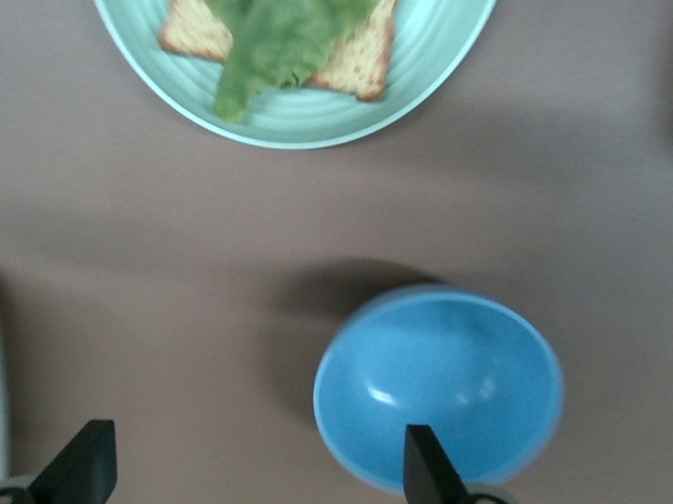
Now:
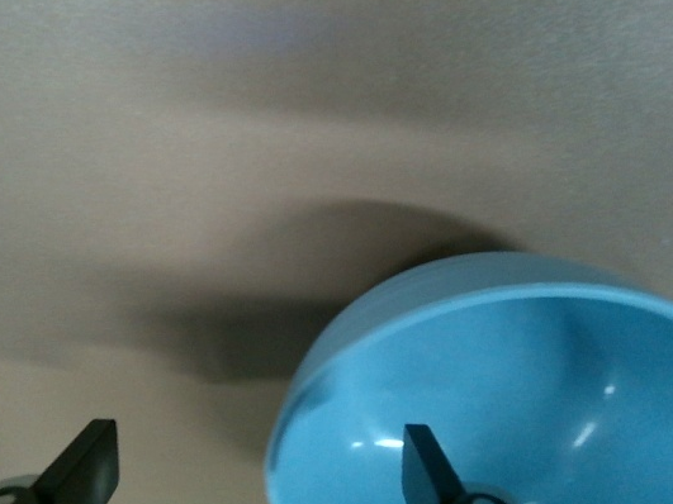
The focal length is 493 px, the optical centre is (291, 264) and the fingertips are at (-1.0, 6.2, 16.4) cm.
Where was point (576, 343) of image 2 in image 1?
[483, 335]
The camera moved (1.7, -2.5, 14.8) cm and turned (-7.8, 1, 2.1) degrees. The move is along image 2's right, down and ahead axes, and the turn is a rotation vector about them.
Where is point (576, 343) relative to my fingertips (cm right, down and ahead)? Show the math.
Match in image 1: (483, 335)
Lens distortion: small
With the camera's turn undone = (483, 335) rotated by (7.8, -1, -2.1) degrees = (473, 260)
Parallax in x = 473 - 576 = -103 px
Pixels from centre = 473 - 291 = 182 px
Depth = (focal length * move right - pixels from centre * move ahead) / parallax = (493 * 1.7 - 182 * 14.8) / (-103) = (838.1 - 2693.6) / (-103) = -1855.5 / (-103) = 18.0 cm
Right of the camera = (x - centre x) * depth / focal length = (576 - 291) * 18.0 / 493 = 10.4 cm
Down from the camera = (y - centre y) * depth / focal length = (343 - 264) * 18.0 / 493 = 2.9 cm
From the fingertips = (right, down, depth) - fingertips = (10.4, 2.9, 18.0) - (-1.0, 6.2, 16.4) = (11.4, -3.3, 1.6) cm
Would closing now pinch that exact spot? no
